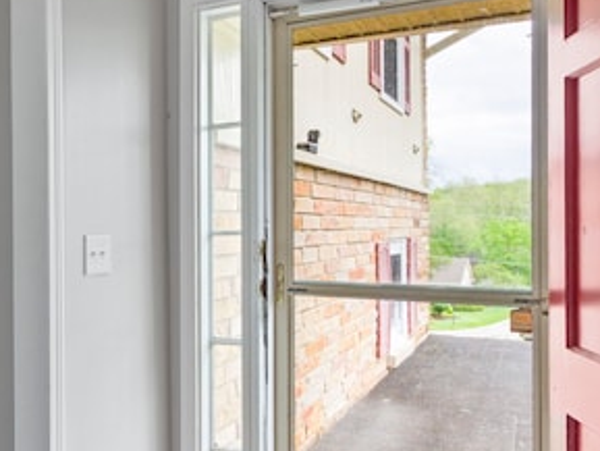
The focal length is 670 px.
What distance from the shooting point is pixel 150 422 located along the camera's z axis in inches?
87.8

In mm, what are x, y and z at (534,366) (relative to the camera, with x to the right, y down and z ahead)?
(665, 410, 2104)

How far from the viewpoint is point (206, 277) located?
2.32m

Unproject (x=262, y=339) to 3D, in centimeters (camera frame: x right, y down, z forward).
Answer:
(-14, 39, 228)

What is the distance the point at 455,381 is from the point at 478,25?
1.09m

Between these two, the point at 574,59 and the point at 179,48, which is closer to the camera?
the point at 574,59

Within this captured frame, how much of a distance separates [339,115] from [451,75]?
392 mm

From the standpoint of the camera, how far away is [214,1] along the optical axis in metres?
2.26

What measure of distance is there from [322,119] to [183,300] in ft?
2.59

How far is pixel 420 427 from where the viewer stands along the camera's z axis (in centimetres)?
227

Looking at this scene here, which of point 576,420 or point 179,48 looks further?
point 179,48

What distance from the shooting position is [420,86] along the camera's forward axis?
2.21 metres

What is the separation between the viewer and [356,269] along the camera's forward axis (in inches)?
90.0

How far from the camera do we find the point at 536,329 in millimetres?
2093

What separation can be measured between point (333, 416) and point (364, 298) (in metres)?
0.45

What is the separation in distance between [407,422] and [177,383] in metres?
0.78

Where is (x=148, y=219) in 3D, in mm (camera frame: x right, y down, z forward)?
(-517, -21, 2216)

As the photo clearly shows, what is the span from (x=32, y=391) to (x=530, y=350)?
1.44 meters

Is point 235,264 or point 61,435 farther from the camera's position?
point 235,264

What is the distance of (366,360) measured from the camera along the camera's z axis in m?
2.33

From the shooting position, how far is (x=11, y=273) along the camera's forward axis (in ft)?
6.12
